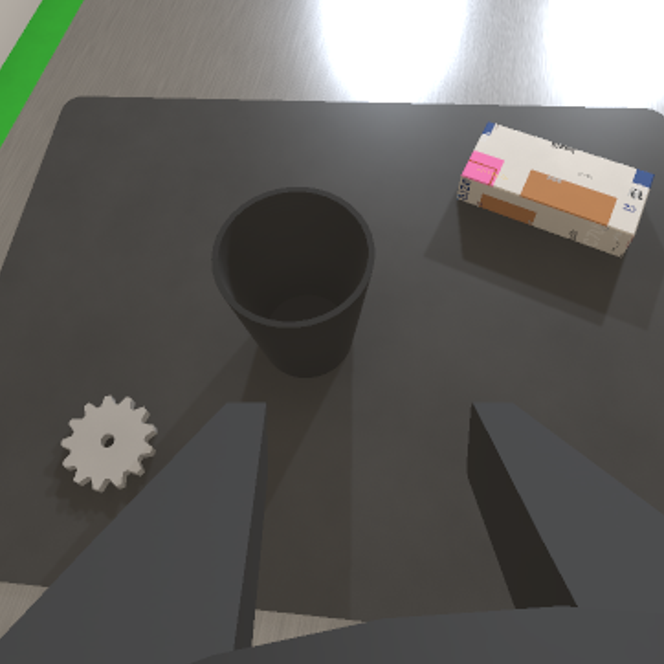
### Tell me the gap between the fingertips and the gear. No need to be exact.
0.28 meters

### What's the distance between the gripper's fingertips and the box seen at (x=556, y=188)? No need to be exact.
0.33 meters

### Euclidean distance, fingertips → the cup? No need to be exact.
0.28 meters

